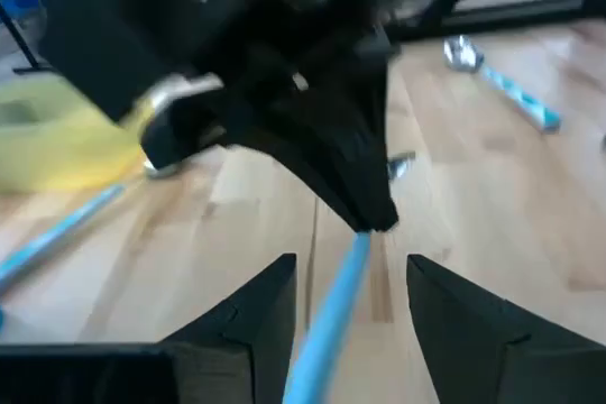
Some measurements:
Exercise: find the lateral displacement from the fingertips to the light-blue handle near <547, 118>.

17.2 centimeters right.

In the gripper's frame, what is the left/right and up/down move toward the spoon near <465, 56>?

15.1 centimeters right, 7.4 centimeters up.

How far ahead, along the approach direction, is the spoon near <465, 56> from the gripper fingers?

Approximately 34.1 centimeters.

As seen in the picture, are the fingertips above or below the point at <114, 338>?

Above.

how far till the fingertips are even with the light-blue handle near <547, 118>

Approximately 20.0 centimeters.

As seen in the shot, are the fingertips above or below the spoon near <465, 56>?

Below.

